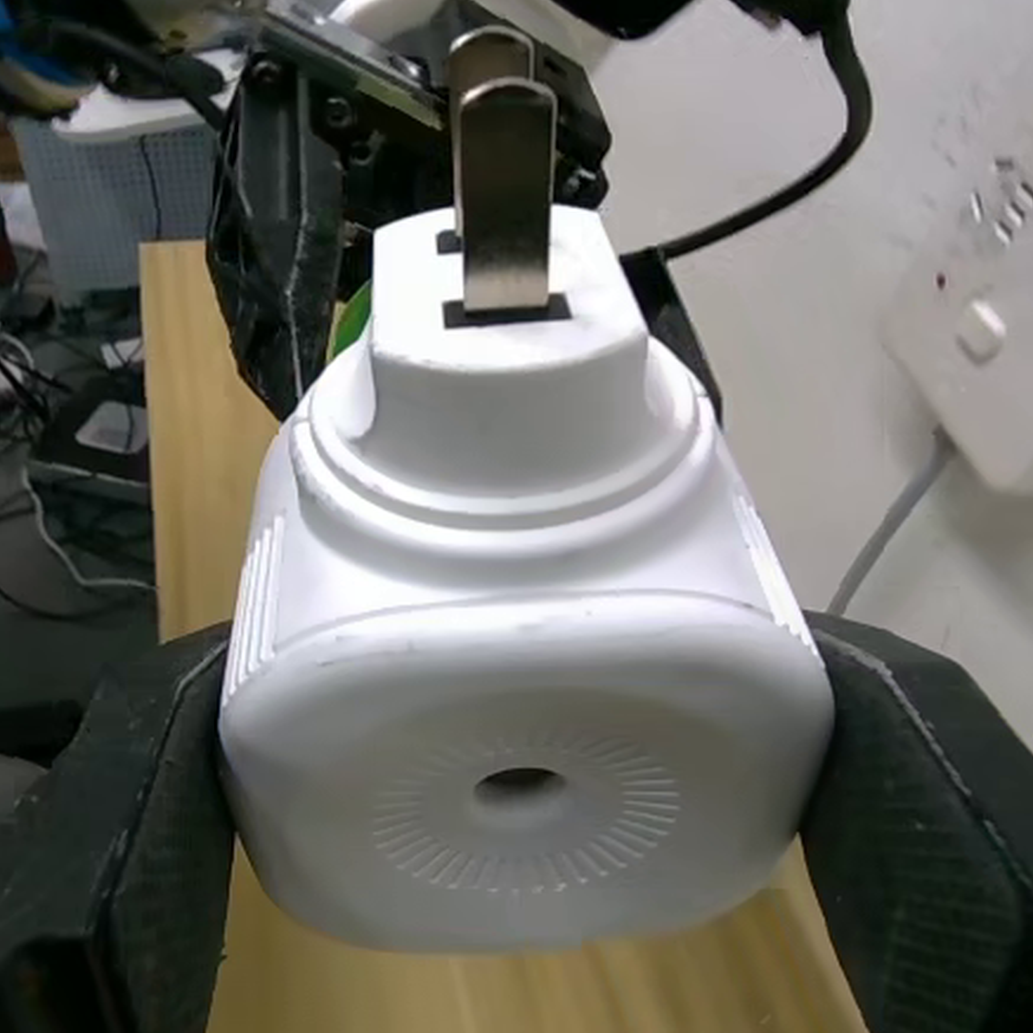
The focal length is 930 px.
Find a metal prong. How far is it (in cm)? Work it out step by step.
Location: (507, 112)
Endpoints: (508, 79), (508, 310)
Size in the image = 310 - 79 = 231 px
True size ≈ 1.7 cm
Depth = focal length * true size / size in the image = 930 * 1.7 / 231 = 6.8 cm
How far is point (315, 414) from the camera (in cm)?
8.3
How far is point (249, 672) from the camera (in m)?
0.076
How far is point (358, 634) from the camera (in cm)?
7.2
